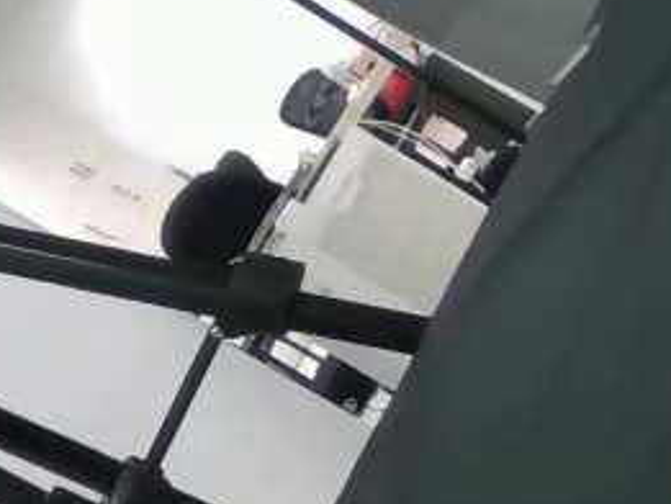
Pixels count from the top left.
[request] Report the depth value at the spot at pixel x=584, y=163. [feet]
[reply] 1.9
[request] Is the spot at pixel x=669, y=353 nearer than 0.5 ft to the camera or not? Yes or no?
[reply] no
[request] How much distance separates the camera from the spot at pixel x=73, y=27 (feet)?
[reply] 23.7
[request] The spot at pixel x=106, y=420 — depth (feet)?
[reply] 7.0
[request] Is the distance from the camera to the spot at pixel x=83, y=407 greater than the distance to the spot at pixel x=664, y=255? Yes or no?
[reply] yes
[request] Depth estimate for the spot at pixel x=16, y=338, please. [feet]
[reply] 7.1
